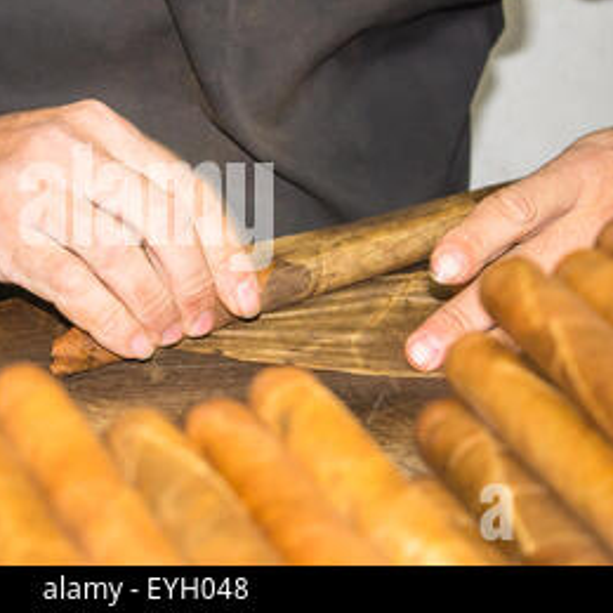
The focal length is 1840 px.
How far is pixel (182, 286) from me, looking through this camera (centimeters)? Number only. 69.9
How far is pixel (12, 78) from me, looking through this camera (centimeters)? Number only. 81.6
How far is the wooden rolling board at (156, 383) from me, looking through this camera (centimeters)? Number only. 70.1
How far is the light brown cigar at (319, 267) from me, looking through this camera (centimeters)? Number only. 72.4
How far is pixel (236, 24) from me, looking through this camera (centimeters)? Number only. 81.2
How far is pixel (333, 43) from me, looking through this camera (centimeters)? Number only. 83.9
